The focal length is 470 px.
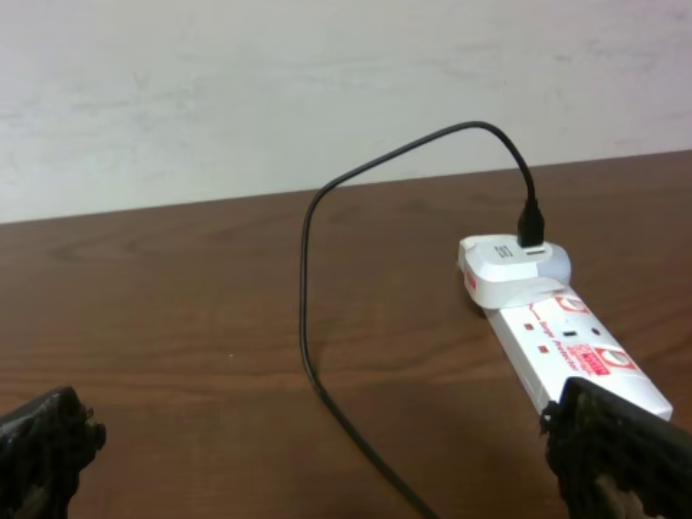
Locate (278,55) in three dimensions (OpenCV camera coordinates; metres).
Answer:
(-0.078, -0.235, 0.533)

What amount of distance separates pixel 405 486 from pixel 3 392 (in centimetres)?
31.0

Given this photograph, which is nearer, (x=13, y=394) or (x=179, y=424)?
(x=179, y=424)

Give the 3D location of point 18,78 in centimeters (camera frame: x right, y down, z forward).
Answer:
(-38.3, -21.2, 51.3)

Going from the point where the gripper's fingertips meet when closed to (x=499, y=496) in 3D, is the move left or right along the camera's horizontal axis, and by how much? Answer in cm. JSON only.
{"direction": "right", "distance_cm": 8.6}

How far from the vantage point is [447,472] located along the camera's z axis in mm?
259

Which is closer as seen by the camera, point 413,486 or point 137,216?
point 413,486

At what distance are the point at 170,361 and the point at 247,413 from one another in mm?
89

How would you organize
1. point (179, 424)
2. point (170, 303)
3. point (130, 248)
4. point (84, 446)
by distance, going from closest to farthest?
point (84, 446)
point (179, 424)
point (170, 303)
point (130, 248)

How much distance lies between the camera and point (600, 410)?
8.1 cm

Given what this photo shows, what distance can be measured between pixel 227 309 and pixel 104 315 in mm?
119

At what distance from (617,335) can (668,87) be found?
16.01 inches

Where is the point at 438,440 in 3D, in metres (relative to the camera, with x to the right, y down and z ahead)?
(0.053, 0.105, 0.276)

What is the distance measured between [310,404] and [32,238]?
0.486 metres

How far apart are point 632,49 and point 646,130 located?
0.109m

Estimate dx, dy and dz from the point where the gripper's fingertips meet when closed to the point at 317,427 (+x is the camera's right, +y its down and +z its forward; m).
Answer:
(-0.010, 0.070, 0.196)

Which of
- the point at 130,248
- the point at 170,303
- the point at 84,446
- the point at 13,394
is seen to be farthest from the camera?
the point at 130,248

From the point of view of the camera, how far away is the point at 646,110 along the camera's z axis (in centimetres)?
60.4

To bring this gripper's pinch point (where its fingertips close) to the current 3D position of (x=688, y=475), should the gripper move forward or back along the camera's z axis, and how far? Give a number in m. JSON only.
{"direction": "back", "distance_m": 0.031}

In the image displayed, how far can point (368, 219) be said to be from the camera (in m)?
0.521

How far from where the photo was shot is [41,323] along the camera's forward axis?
1.358 feet

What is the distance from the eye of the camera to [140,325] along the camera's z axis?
1.301ft

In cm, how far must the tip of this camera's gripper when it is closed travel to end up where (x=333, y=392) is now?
22.6

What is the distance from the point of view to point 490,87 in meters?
0.573

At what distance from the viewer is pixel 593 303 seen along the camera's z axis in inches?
15.04

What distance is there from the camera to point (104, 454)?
0.285 meters
